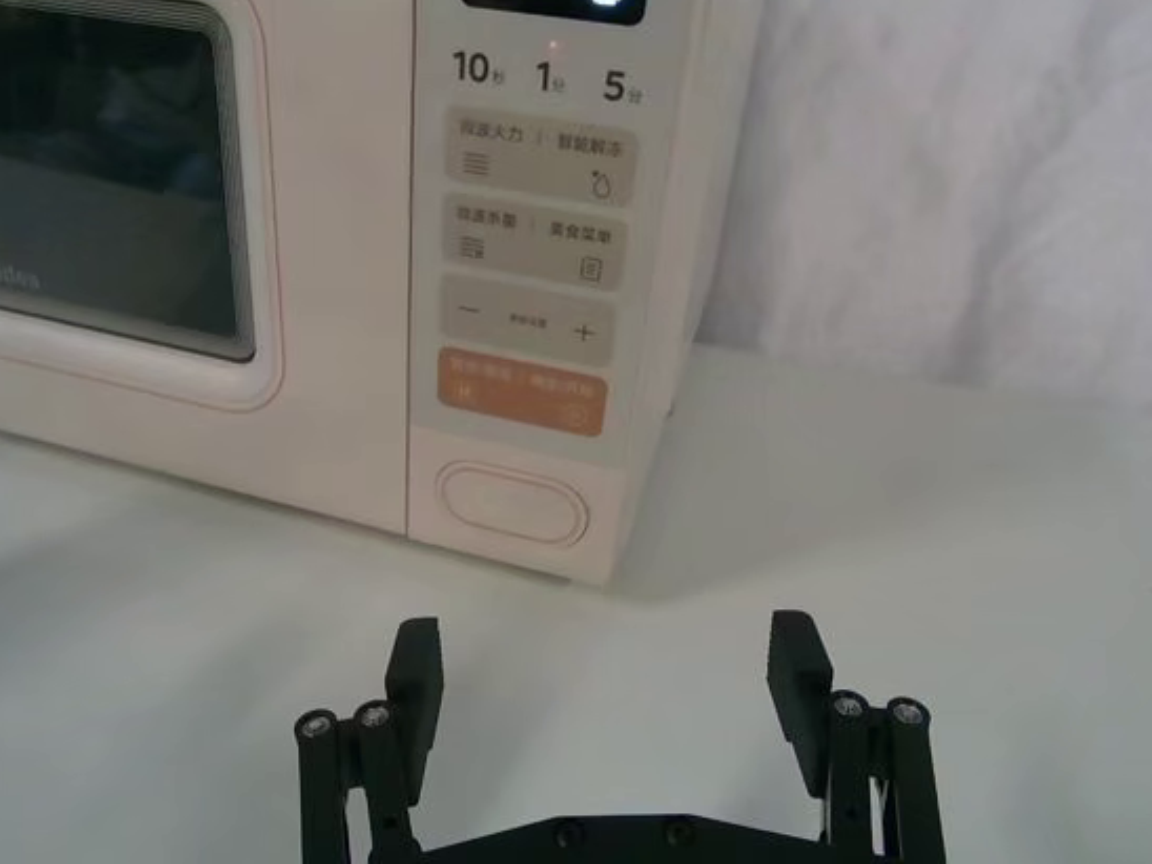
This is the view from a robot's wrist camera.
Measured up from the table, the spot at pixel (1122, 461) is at 0.0 in.
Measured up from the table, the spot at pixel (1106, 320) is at 1.3 in.
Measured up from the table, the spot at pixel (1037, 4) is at 8.5 in.
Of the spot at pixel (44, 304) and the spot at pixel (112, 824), the spot at pixel (112, 824) is lower.
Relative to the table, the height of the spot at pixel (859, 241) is 2.2 in.
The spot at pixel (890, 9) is 8.0 in above the table.
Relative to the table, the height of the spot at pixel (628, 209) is 6.1 in.
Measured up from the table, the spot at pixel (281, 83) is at 6.9 in.
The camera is 8.9 in above the table.
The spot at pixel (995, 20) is 8.1 in above the table.
